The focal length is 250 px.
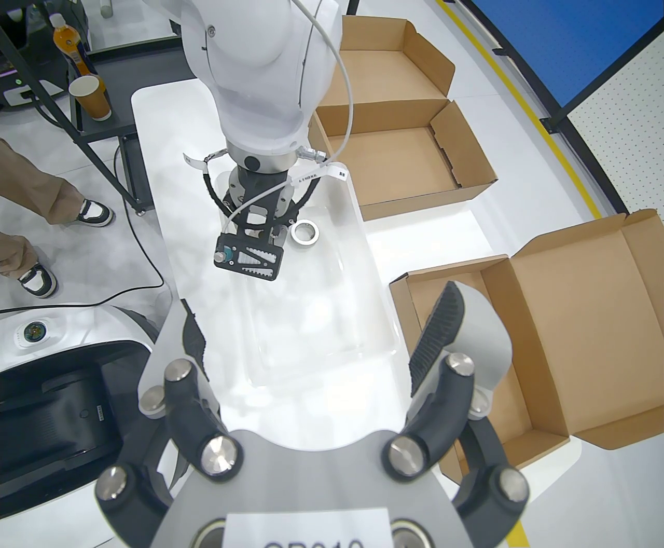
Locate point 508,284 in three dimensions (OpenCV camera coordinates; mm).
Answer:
(330, 24, 438)

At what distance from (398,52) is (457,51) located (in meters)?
1.476

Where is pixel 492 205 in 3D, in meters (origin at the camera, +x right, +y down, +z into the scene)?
(0.863, -0.339, 1.251)

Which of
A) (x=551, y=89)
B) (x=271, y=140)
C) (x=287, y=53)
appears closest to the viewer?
(x=287, y=53)

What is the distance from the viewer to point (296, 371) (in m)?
0.386

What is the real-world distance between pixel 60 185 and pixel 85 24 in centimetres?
95.5

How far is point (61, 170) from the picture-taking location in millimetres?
1023

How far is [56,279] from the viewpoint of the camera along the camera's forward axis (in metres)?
0.931

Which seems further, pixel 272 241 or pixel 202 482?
pixel 272 241

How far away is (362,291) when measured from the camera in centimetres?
41.9

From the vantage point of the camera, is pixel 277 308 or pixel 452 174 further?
pixel 452 174

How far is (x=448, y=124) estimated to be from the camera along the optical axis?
0.524 meters

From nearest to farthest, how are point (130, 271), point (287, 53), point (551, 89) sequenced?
1. point (287, 53)
2. point (130, 271)
3. point (551, 89)

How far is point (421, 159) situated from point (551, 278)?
1.122 ft

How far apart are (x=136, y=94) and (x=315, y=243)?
1.488 feet

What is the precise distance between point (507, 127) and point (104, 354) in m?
2.152

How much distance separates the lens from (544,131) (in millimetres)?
1492

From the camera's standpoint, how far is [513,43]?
4.604ft

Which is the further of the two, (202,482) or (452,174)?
(452,174)

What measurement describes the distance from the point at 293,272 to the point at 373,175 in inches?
10.37

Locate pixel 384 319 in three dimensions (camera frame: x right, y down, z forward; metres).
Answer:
(0.088, 0.073, 0.373)

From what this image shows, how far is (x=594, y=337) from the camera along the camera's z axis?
385 mm

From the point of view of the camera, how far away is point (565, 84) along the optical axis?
1236 millimetres
